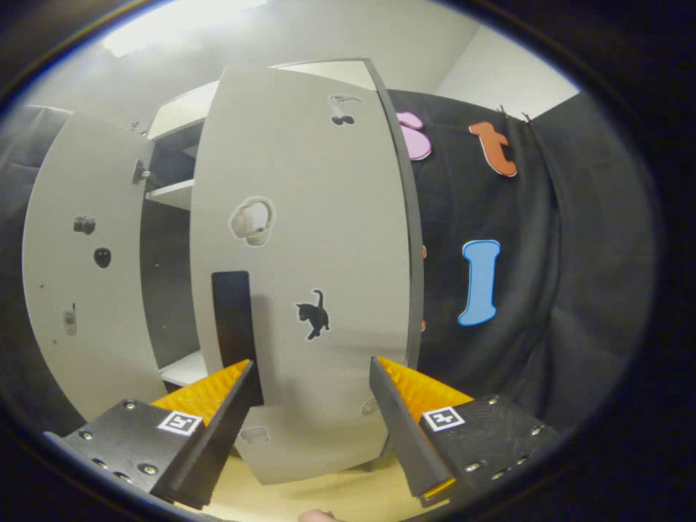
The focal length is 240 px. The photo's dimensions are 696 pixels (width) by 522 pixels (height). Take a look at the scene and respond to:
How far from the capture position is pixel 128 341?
0.256 metres

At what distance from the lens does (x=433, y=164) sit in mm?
671

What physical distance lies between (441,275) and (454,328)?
20.8 centimetres

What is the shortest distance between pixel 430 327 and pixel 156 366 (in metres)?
0.761

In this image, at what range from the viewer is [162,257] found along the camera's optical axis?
388mm

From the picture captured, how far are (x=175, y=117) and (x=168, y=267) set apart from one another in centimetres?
40.3

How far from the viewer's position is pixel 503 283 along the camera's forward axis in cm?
68.4

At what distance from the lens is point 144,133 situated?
303 millimetres

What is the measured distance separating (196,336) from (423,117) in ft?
3.583

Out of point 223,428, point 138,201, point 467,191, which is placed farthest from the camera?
point 467,191

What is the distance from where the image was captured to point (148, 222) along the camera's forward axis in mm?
340

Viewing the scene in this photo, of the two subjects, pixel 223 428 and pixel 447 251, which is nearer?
pixel 223 428

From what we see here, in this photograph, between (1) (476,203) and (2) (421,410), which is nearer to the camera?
(2) (421,410)

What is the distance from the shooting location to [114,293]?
0.791ft

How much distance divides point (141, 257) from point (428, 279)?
0.744 m

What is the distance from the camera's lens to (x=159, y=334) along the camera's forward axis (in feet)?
1.168

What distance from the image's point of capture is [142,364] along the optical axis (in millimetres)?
277

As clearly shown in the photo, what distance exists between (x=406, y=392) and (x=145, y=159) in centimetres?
57.7

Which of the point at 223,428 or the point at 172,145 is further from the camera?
the point at 172,145

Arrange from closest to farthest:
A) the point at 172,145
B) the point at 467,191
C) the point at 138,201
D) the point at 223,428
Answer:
the point at 223,428
the point at 138,201
the point at 172,145
the point at 467,191

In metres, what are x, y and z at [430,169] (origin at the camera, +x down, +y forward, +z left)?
(-0.332, 0.671, -0.277)

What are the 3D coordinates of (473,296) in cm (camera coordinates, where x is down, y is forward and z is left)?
(12.6, 68.7, -42.2)

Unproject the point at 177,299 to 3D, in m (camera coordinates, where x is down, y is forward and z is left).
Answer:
(0.105, 0.437, 0.401)
